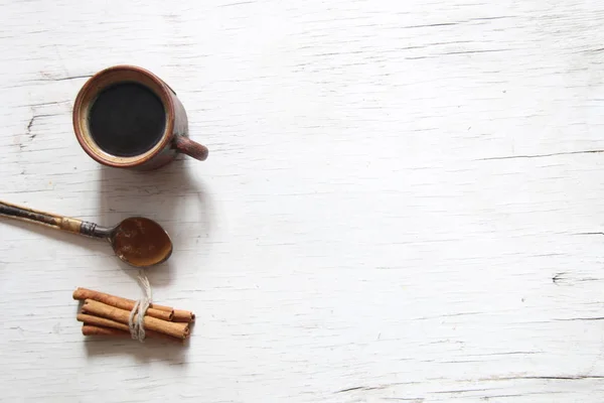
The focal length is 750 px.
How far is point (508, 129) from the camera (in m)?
0.629
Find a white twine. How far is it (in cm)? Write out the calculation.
Position in the image: (140, 308)
Opposite edges: (135, 339), (144, 269)
Size in pixels = √((144 - 135)² + (339 - 269)²) = 71 px
True size ≈ 5.7 cm
Distance from the camera = focal length · true size / size in pixels = 750 · 5.7 / 71 = 60.2 cm
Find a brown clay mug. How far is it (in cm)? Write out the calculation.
Position in the image: (132, 120)
Opposite edges: (78, 96), (206, 154)
Size in pixels = √((206 - 78)² + (154 - 96)²) = 141 px
True size ≈ 11.1 cm
Distance from the camera = focal length · true size / size in pixels = 750 · 11.1 / 141 = 59.0 cm
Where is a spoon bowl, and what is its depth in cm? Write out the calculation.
Position in the image: (141, 242)
Opposite edges: (111, 233), (171, 251)
Size in pixels = √((171 - 111)² + (251 - 233)²) = 63 px
True size ≈ 5.2 cm
Distance from the camera = focal length · true size / size in pixels = 750 · 5.2 / 63 = 61.9 cm
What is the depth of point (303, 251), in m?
0.627
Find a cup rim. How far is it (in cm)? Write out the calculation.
Position in the image: (95, 92)
Opposite edges: (73, 124), (173, 111)
Size in pixels = √((173 - 73)² + (124 - 111)²) = 101 px
True size ≈ 7.8 cm
Distance from the camera = focal length · true size / size in pixels = 750 · 7.8 / 101 = 57.9 cm
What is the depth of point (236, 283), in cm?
62.6
